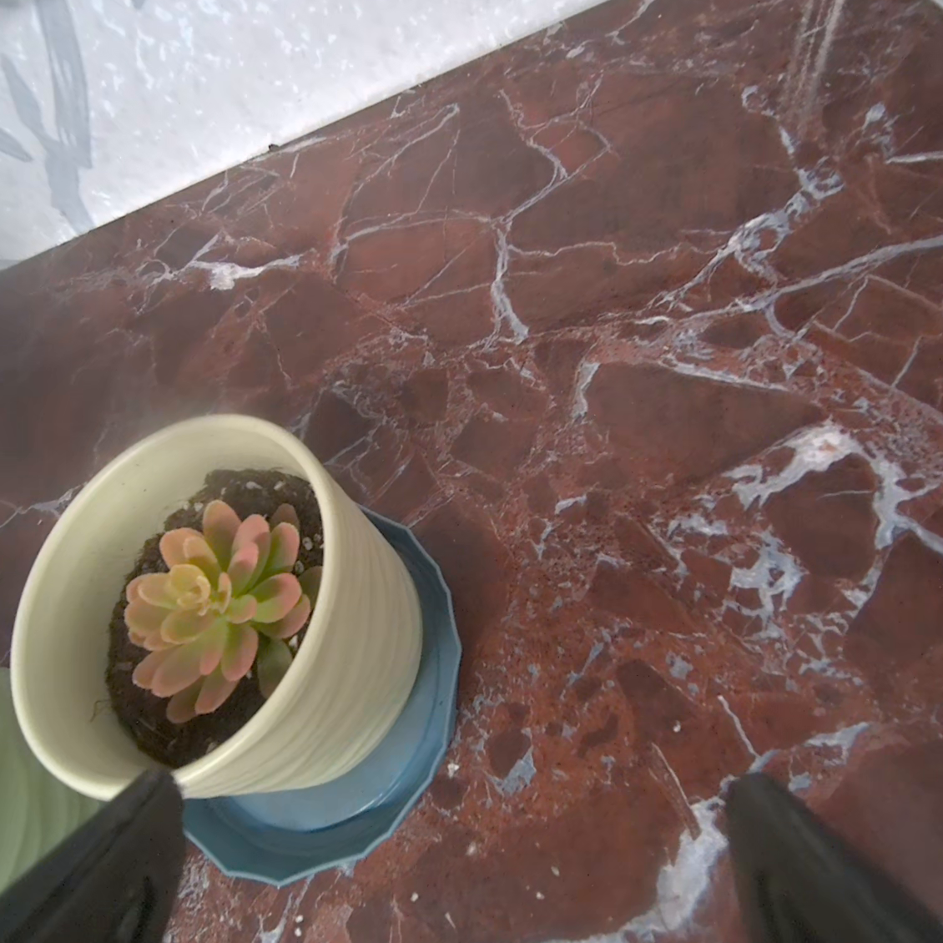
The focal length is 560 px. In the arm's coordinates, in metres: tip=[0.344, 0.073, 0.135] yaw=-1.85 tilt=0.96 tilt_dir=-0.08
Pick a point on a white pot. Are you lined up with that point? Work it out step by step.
White pot: at (334, 706)
Where the gripper would land, going straight down: (548, 786)
Offset right in the picture ≈ -0.050 m
Offset up in the picture ≈ 0.019 m
Picture right, in the arm's axes = (cos(yaw), sin(yaw)) = (cos(-1.85), sin(-1.85)) = (-0.276, -0.961)
Picture up, in the arm's axes = (-sin(yaw), cos(yaw)) = (0.961, -0.276)
Move = offset right × picture right + offset up × picture up = -0.050 × (-0.276, -0.961) + 0.019 × (0.961, -0.276) = (0.032, 0.043) m
Goal = tip + move = (0.344, 0.073) + (0.032, 0.043) = (0.376, 0.116) m
Distance to move = √(0.032² + 0.043²) = 0.054 m
Lined up (within 0.02 m)? 0.054 ≥ 0.02, so no
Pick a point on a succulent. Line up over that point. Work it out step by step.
Succulent: at (217, 616)
Where the gripper would land, going straight down: (548, 786)
Offset right in the picture ≈ -0.083 m
Offset up in the picture ≈ 0.042 m
Picture right, in the arm's axes = (cos(yaw), sin(yaw)) = (cos(-1.85), sin(-1.85)) = (-0.276, -0.961)
Picture up, in the arm's axes = (-sin(yaw), cos(yaw)) = (0.961, -0.276)
Move = offset right × picture right + offset up × picture up = -0.083 × (-0.276, -0.961) + 0.042 × (0.961, -0.276) = (0.063, 0.068) m
Goal = tip + move = (0.344, 0.073) + (0.063, 0.068) = (0.407, 0.141) m
Distance to move = √(0.063² + 0.068²) = 0.093 m
Lined up before moving (within 0.02 m)? 0.093 ≥ 0.02, so no
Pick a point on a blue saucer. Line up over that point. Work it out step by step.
Blue saucer: at (273, 838)
Where the gripper would land, going straight down: (548, 786)
Offset right in the picture ≈ -0.105 m
Offset up in the picture ≈ -0.016 m
Picture right, in the arm's axes = (cos(yaw), sin(yaw)) = (cos(-1.85), sin(-1.85)) = (-0.276, -0.961)
Picture up, in the arm's axes = (-sin(yaw), cos(yaw)) = (0.961, -0.276)
Move = offset right × picture right + offset up × picture up = -0.105 × (-0.276, -0.961) + (-0.016) × (0.961, -0.276) = (0.014, 0.105) m
Goal = tip + move = (0.344, 0.073) + (0.014, 0.105) = (0.358, 0.178) m
Distance to move = √(0.014² + 0.105²) = 0.106 m
Lined up before moving (within 0.02 m)? 0.106 ≥ 0.02, so no
